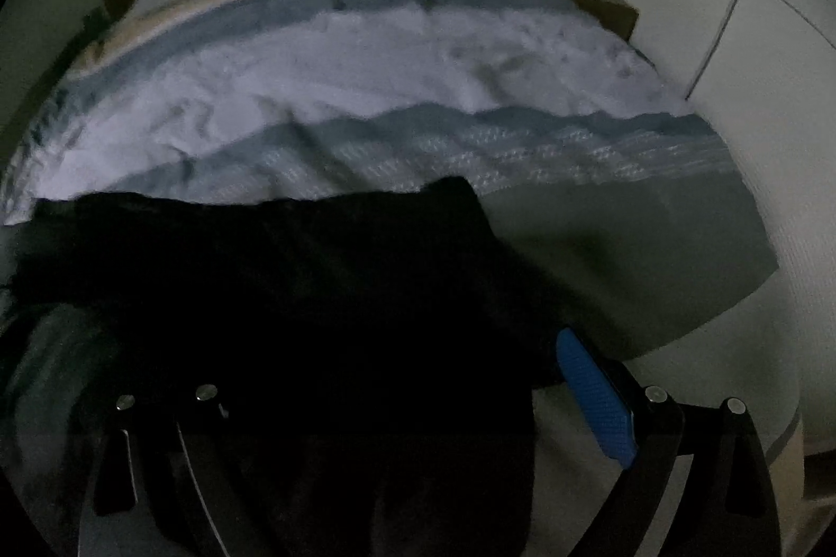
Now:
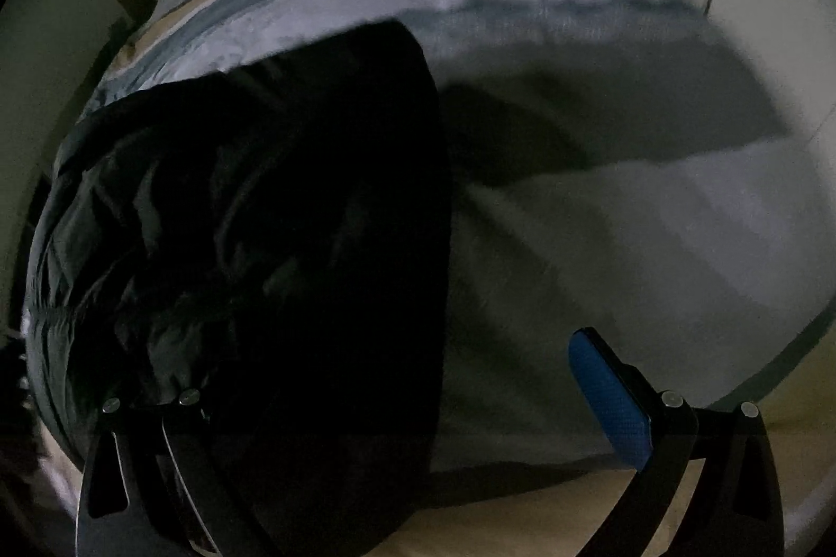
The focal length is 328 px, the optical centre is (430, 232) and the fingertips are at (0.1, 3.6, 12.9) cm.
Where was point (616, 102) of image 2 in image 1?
[652, 269]
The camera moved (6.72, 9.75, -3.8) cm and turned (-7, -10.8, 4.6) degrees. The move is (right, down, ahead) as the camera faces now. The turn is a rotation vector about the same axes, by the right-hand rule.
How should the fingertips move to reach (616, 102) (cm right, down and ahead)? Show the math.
Match in image 1: (652, 269)
Lens distortion: too large to triangulate
Depth by eye ≈ 22.6 cm
Right of the camera ≈ 15.6 cm
Down from the camera ≈ -10.8 cm
From the fingertips = (right, down, depth) - fingertips = (15.6, -10.8, 22.6) - (0.1, 3.6, 12.9) = (15.5, -14.4, 9.7) cm
Between the fingers? no
